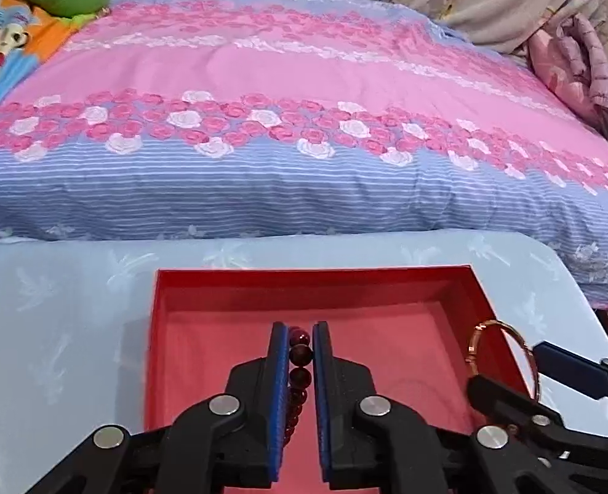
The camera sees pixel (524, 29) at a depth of 887 millimeters.
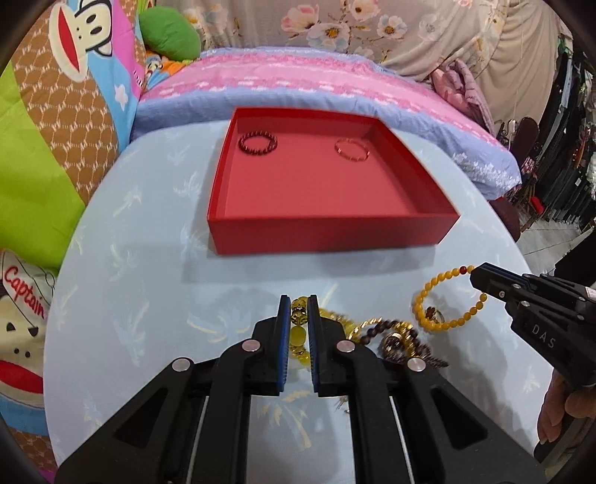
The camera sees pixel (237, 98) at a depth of 386 millimeters.
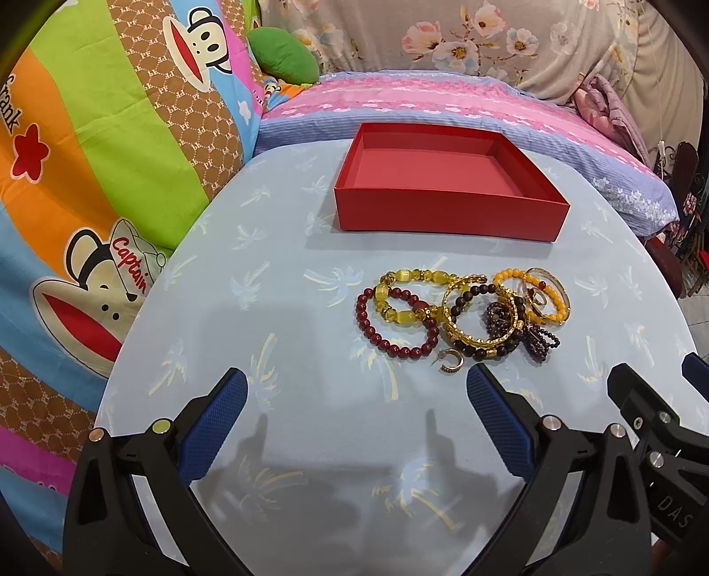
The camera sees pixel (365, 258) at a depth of 247 millimeters.
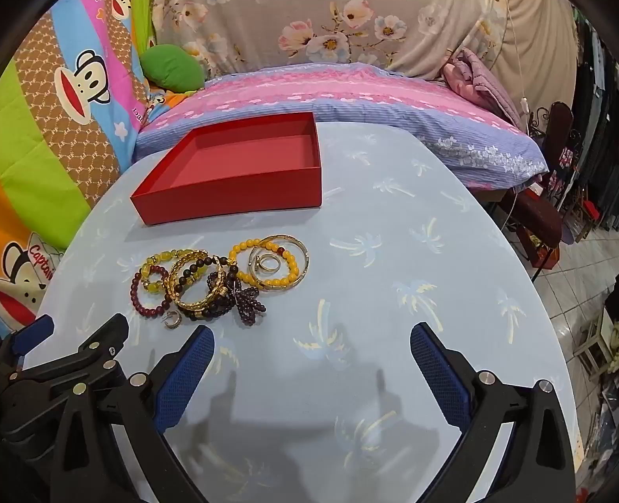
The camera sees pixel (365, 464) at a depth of 109 millimeters.
